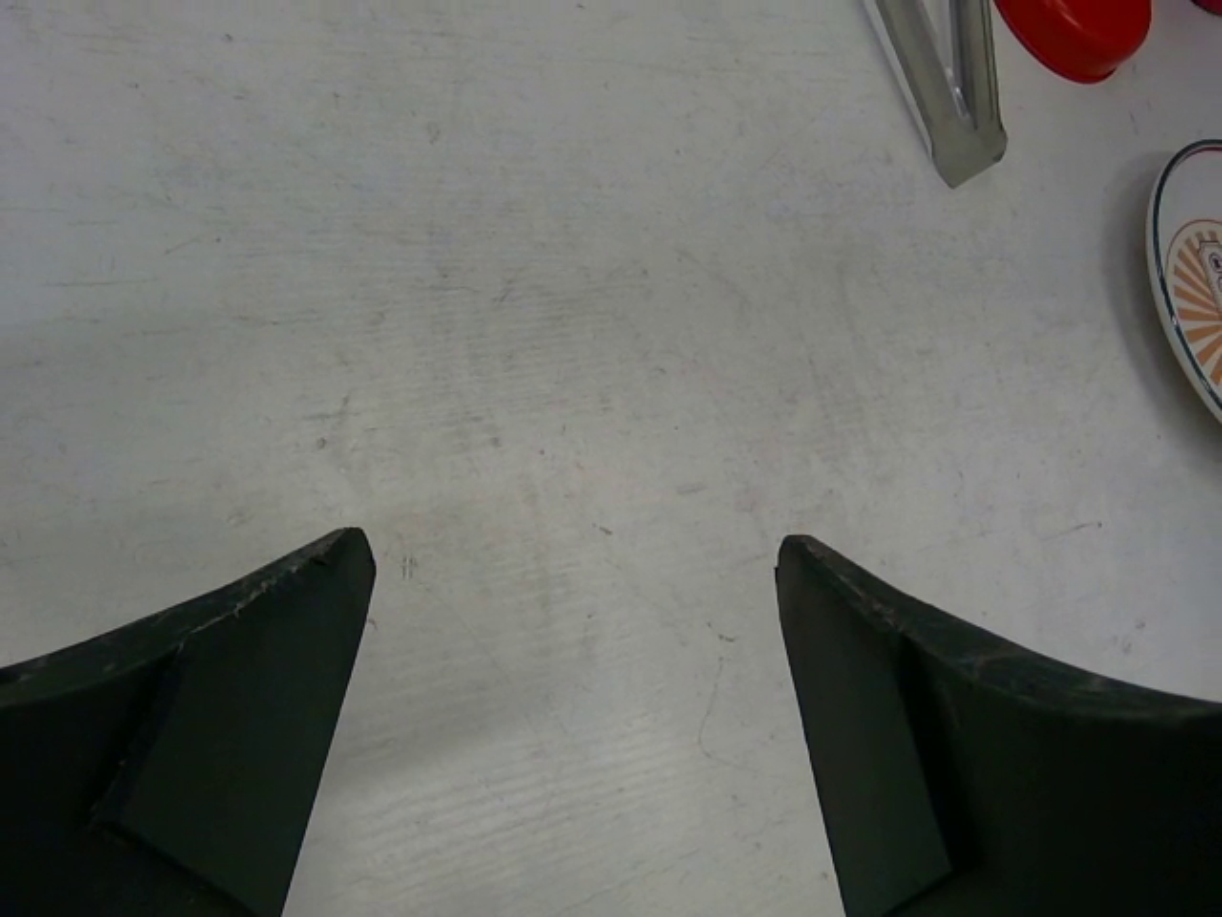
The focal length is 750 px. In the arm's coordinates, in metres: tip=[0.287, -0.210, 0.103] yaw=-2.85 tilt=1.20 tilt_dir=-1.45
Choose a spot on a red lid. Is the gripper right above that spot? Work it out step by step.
Red lid: pixel (1079, 39)
Going straight down, the gripper lands at: (461, 596)
Gap right in the image ≈ 0.311 m
Gap up in the image ≈ 0.306 m
Image right, in the arm's axes = (cos(yaw), sin(yaw)) = (cos(-2.85), sin(-2.85)) = (-0.958, -0.287)
Image up, in the arm's axes = (-sin(yaw), cos(yaw)) = (0.287, -0.958)
Move = gap right · image right + gap up · image up = 0.311 · (-0.958, -0.287) + 0.306 · (0.287, -0.958) = (-0.210, -0.382) m
Goal = tip + move = (0.287, -0.210) + (-0.210, -0.382) = (0.077, -0.592) m
Length of the move = √((-0.210)² + (-0.382)²) = 0.436 m
Lined up (within 0.02 m)? 0.436 ≥ 0.02, so no
